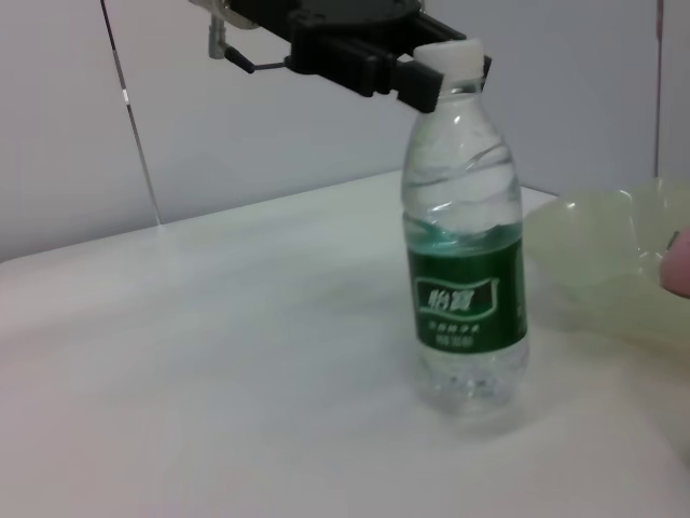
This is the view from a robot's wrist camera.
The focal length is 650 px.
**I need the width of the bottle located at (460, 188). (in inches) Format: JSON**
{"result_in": 2.4}

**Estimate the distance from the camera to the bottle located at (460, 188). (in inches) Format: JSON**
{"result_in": 12.8}

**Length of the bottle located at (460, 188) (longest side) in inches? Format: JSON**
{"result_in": 8.0}

